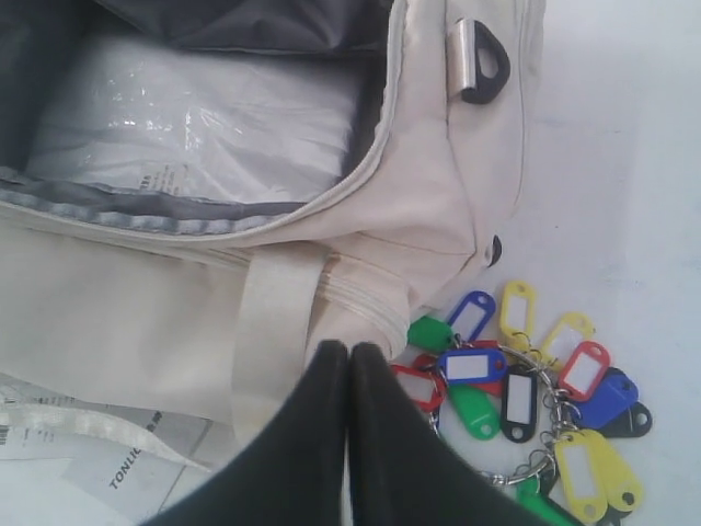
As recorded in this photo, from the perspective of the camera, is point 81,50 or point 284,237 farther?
point 81,50

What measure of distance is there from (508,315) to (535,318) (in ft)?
0.07

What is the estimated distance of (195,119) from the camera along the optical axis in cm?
39.0

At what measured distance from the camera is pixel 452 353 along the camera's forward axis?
1.139 ft

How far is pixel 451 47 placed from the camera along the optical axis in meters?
0.29

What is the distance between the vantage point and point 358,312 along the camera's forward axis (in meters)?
0.27

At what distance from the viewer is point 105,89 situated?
406 millimetres

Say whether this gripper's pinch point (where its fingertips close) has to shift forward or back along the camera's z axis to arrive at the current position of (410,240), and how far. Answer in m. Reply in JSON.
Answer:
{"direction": "forward", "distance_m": 0.145}

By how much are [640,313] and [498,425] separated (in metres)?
0.13

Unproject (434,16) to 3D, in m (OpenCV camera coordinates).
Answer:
(0.045, -0.119, 0.290)

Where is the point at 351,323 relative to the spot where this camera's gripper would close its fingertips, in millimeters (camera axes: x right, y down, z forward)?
(1, 10, 148)

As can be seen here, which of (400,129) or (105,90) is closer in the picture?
(400,129)

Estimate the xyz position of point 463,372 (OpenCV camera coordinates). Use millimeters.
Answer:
(74, 85, 349)

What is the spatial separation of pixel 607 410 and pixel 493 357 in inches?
2.88

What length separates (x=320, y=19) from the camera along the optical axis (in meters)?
0.37

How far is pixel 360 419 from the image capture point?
3.52 inches

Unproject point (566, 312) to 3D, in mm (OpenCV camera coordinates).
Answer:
(153, 51, 383)

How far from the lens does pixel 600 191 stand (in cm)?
43.2

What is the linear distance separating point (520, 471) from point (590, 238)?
0.592 ft

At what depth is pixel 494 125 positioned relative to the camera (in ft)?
0.91

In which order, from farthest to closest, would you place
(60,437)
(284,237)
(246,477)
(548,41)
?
(548,41)
(60,437)
(284,237)
(246,477)

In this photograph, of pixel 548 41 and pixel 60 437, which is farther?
pixel 548 41

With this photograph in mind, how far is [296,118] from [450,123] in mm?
140

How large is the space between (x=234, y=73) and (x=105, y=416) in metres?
0.25

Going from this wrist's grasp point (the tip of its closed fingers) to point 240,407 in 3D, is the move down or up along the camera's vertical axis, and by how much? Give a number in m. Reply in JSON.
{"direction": "down", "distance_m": 0.059}

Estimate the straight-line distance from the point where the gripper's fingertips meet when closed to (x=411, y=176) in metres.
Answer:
0.15

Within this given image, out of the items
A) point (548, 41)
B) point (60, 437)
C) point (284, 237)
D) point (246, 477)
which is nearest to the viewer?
point (246, 477)
